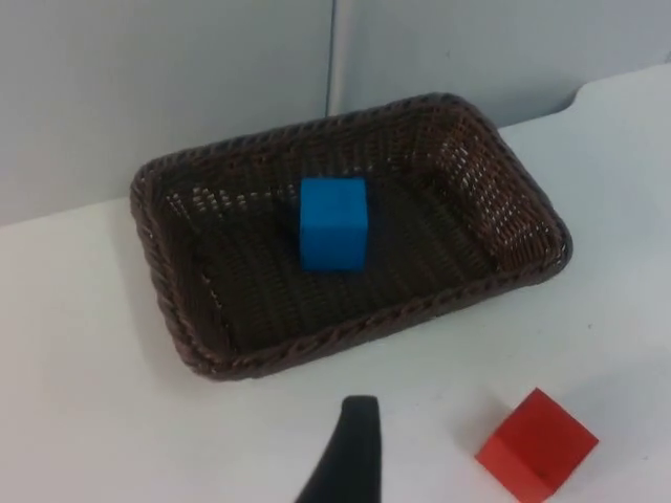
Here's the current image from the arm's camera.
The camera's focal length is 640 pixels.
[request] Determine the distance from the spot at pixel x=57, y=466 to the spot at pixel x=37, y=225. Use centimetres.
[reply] 20.3cm
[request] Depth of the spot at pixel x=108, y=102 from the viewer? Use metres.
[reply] 0.464m
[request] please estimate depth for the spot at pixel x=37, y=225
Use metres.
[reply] 0.527m
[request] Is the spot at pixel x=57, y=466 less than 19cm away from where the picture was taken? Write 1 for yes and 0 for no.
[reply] 0
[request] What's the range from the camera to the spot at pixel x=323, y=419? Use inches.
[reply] 17.8in
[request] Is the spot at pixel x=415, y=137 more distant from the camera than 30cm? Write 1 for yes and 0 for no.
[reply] 1
